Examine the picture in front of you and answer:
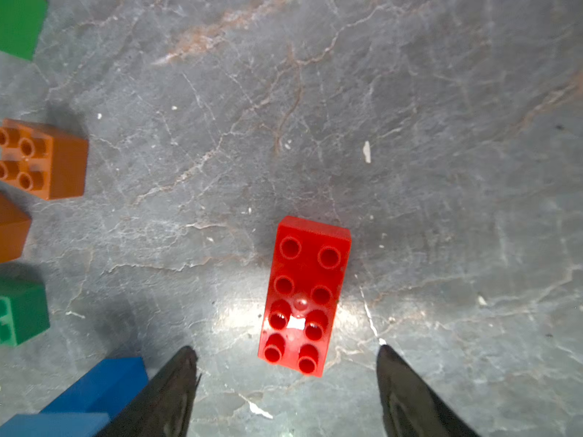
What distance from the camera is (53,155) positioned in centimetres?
12.2

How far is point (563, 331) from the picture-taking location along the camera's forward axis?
0.362 ft

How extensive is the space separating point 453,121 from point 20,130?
207 mm

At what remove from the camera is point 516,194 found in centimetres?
10.4

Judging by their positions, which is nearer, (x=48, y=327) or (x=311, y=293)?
(x=311, y=293)

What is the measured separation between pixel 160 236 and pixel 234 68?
0.305 ft

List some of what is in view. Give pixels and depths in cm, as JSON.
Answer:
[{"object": "red brick", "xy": [303, 295], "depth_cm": 10.2}, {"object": "desk", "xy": [473, 151], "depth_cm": 10.4}]

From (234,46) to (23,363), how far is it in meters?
0.258

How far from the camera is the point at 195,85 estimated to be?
121 mm

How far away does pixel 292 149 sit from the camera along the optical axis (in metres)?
0.118

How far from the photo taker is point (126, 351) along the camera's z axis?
0.522 ft

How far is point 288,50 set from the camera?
11.0 cm

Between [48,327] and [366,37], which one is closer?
[366,37]

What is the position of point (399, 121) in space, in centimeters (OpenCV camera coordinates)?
(4.7, -3.9, 10.7)

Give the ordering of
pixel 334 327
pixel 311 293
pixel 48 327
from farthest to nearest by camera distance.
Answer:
pixel 48 327 → pixel 334 327 → pixel 311 293

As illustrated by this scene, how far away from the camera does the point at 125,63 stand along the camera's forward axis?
125 millimetres

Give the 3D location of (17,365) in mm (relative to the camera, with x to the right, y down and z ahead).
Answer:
(-208, 104, 181)

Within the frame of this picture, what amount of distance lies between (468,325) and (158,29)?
0.658 feet
